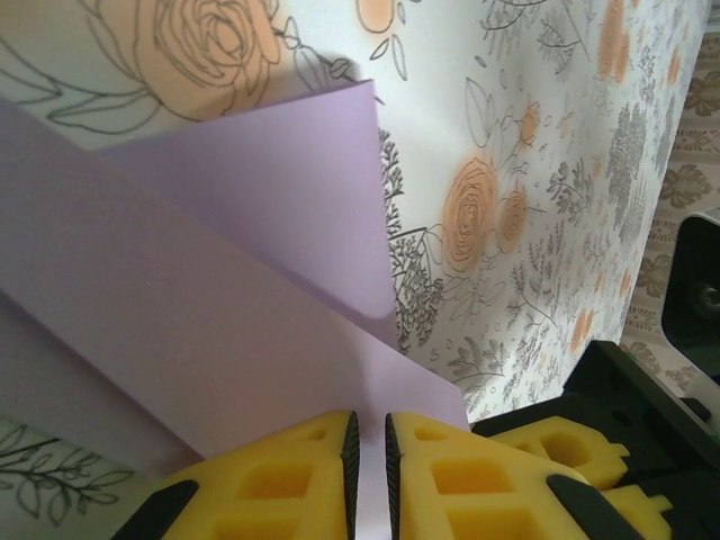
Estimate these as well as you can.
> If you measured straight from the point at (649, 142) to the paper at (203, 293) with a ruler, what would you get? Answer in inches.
19.9 inches
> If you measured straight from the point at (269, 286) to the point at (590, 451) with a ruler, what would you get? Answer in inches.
3.8 inches
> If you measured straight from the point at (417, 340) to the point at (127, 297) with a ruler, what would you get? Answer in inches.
3.8 inches
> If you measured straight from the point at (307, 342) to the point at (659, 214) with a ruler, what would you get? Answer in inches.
30.2 inches
